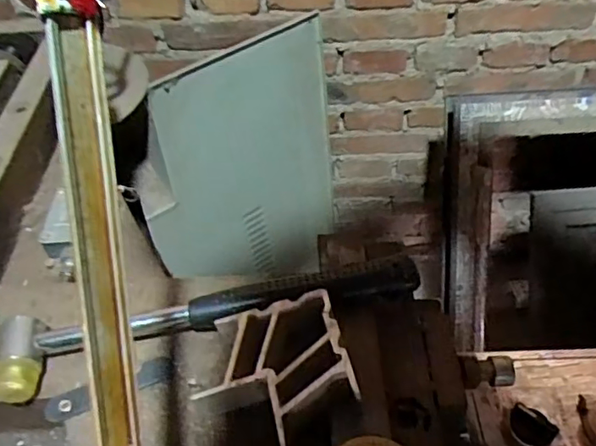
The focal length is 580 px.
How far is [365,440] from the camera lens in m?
0.263

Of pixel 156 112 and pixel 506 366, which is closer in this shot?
pixel 506 366

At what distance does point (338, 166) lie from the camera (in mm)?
1221

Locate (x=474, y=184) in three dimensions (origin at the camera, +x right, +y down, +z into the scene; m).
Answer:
(0.282, -0.061, 0.927)

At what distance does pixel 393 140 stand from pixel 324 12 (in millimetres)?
320

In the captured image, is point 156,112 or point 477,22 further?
point 477,22

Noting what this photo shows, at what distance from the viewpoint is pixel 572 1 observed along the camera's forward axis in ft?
3.203

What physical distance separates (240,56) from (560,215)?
628 mm

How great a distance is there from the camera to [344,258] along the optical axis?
0.356m

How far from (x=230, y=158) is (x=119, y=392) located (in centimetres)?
81.5

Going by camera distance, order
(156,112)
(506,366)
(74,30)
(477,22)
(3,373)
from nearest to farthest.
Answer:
(74,30) < (3,373) < (506,366) < (156,112) < (477,22)

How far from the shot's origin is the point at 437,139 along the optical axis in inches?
46.46

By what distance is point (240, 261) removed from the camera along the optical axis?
3.747 ft

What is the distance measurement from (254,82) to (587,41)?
0.609 m

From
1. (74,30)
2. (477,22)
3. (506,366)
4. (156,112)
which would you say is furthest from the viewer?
(477,22)

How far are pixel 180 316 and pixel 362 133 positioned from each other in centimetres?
89.0

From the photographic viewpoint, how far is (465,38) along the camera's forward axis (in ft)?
3.343

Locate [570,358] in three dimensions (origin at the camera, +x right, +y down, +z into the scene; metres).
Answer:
(0.199, 0.099, 0.427)

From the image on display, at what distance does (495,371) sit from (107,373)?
0.773ft

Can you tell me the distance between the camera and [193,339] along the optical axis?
13.21 inches

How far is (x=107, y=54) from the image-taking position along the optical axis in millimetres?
902

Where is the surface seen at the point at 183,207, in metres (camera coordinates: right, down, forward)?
(-0.201, -0.027, 1.005)

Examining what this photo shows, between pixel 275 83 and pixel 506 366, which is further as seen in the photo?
pixel 275 83
